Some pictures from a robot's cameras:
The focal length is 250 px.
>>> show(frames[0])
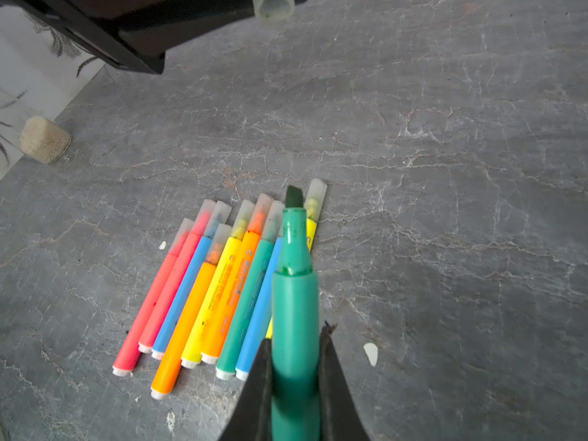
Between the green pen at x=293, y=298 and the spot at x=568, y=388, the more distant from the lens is the spot at x=568, y=388.
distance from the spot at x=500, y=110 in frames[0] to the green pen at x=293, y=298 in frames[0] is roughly 9.2 in
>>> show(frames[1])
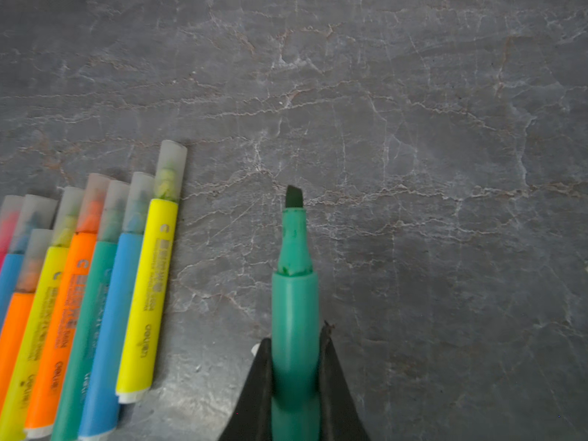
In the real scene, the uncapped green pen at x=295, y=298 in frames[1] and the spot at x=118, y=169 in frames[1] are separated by 6.4 in, point to point.
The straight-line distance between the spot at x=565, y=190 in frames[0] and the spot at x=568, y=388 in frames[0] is 4.4 in.
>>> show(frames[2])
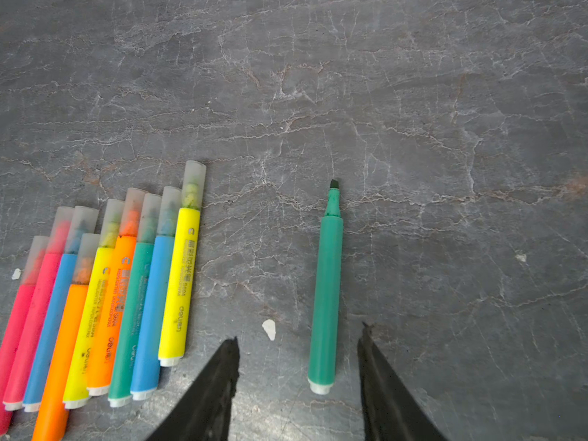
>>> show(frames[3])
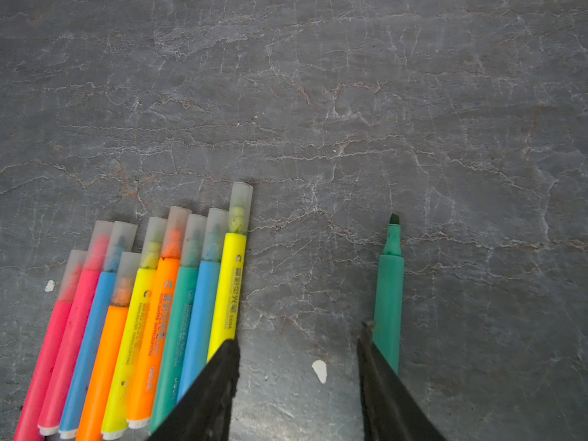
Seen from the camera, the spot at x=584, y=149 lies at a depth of 6.3 in.
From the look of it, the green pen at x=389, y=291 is 5.9 in from the camera.
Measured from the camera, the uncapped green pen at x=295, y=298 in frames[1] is 2.9 in away.
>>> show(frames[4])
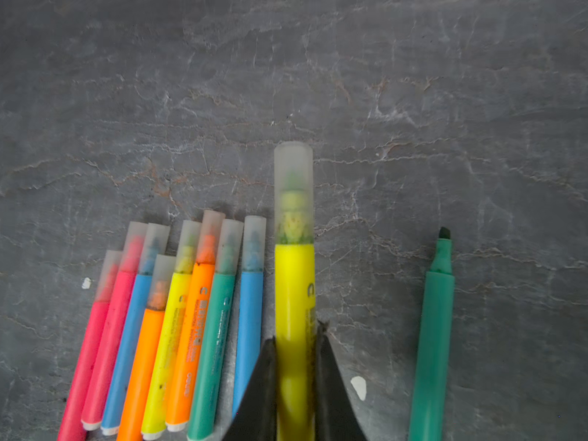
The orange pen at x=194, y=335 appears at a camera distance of 6.6 in.
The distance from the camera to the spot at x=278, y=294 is 3.5 in.
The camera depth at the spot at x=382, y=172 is 6.8 in.
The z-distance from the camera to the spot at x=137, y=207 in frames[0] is 11.9 in.
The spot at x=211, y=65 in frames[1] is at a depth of 6.9 in.
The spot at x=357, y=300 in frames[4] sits 6.4 in from the camera.
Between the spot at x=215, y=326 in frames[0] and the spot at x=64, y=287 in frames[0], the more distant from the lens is the spot at x=64, y=287 in frames[0].
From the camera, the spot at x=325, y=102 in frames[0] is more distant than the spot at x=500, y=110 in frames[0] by 2.6 in.
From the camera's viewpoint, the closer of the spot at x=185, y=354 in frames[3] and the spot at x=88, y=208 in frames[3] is the spot at x=185, y=354 in frames[3].
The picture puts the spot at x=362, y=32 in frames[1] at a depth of 6.4 in.
